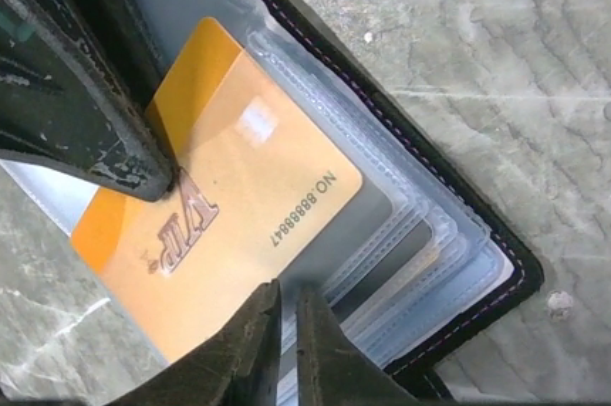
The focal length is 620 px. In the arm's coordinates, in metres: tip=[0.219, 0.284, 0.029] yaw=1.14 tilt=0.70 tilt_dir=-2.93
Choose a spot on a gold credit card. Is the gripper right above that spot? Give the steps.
Gold credit card: pixel (181, 251)
Spot straight below the gripper: (323, 267)
Gap right in the image ~ -0.032 m
Gap up in the image ~ 0.005 m
Image right, in the arm's axes = (cos(yaw), sin(yaw)) = (cos(1.14), sin(1.14)) = (0.418, 0.909)
Image up, in the arm's axes = (-sin(yaw), cos(yaw)) = (-0.909, 0.418)
Move = gap right * image right + gap up * image up = -0.032 * (0.418, 0.909) + 0.005 * (-0.909, 0.418) = (-0.018, -0.027) m
Goal = tip + move = (0.219, 0.284) + (-0.018, -0.027) = (0.201, 0.257) m
Distance to move = sqrt((-0.018)**2 + (-0.027)**2) = 0.032 m
Lined up (within 0.02 m)? 0.032 >= 0.02, so no
